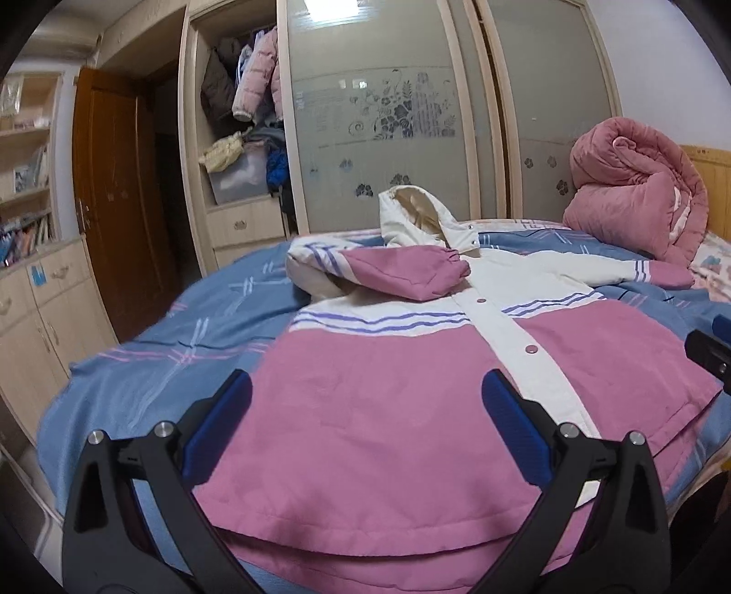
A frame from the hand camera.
Operator: Which is farther from the spot the photo was taken from, the surface at (x=371, y=114) or the blue striped sheet at (x=160, y=357)? Tell me briefly.
Robot: The surface at (x=371, y=114) is deeper.
Operator: Which would the camera see as farther away: the surface at (x=528, y=414) or the surface at (x=359, y=228)? Tell me briefly.
Robot: The surface at (x=359, y=228) is farther.
Operator: distance from camera to the surface at (x=371, y=92)? Tell me briefly.
Robot: It's roughly 99.7 cm from the lens.
